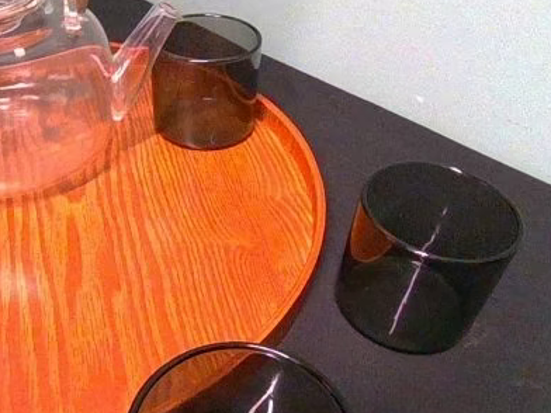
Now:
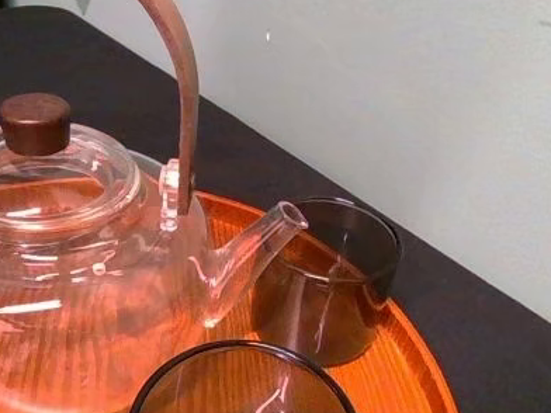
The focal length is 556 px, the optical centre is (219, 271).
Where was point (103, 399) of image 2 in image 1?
[38, 175]
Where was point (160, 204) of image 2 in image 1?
[62, 7]
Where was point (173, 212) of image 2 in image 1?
[74, 13]
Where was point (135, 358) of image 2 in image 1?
[60, 138]
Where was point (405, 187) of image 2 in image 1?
[277, 24]
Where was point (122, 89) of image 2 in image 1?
out of view
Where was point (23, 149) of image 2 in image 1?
out of view
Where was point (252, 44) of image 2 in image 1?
out of view
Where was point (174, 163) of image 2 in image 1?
out of view
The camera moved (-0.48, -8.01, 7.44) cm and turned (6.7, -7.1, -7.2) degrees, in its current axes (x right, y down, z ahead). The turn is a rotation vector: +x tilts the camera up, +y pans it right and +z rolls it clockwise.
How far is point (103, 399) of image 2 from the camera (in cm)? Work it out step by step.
Match in image 1: (38, 175)
Lens distortion: small
Without the rotation = (38, 175) rotated by (-6.7, 7.1, 7.2) degrees = (122, 226)
Parallax in y = 226 - 399 = -173 px
Pixels from centre = 226 - 271 = -45 px
Depth = (focal length * move down - pixels from centre * move ahead) / parallax = (556 * (-8.01) - (-45) * 7.44) / (-173) = (-4453.56 - (-334.8)) / (-173) = -4118.76 / (-173) = 23.8 cm
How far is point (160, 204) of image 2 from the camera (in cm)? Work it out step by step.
Match in image 1: (62, 7)
Lens distortion: small
Without the rotation = (62, 7) rotated by (-6.7, 7.1, 7.2) degrees = (167, 76)
Parallax in y = 76 - 204 = -128 px
Pixels from centre = 76 - 271 = -195 px
Depth = (focal length * move down - pixels from centre * move ahead) / parallax = (556 * (-8.01) - (-195) * 7.44) / (-128) = (-4453.56 - (-1450.8)) / (-128) = -3002.76 / (-128) = 23.5 cm
